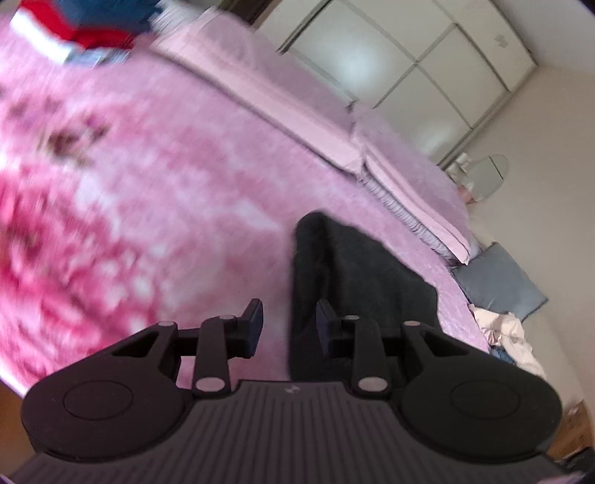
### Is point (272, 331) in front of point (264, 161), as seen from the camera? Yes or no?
Yes.

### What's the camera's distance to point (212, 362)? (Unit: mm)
70

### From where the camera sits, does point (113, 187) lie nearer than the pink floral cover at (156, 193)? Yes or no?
Yes.

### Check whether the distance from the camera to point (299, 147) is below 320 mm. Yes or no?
No.

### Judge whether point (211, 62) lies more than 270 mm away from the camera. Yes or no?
Yes.

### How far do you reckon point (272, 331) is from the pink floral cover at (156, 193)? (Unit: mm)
170

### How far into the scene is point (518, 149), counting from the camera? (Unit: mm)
1506

